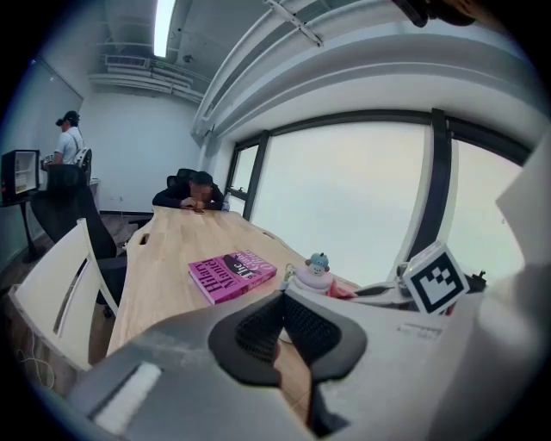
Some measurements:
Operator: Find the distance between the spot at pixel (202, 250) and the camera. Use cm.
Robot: 47.5 centimeters
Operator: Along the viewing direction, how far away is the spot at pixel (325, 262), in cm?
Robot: 19.9 centimeters
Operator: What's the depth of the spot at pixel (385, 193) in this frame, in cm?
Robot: 65.8 centimeters
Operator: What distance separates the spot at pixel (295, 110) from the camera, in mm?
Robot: 898 millimeters
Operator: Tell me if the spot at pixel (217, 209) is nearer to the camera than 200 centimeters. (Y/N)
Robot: Y
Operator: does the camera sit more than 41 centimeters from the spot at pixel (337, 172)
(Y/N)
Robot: Y
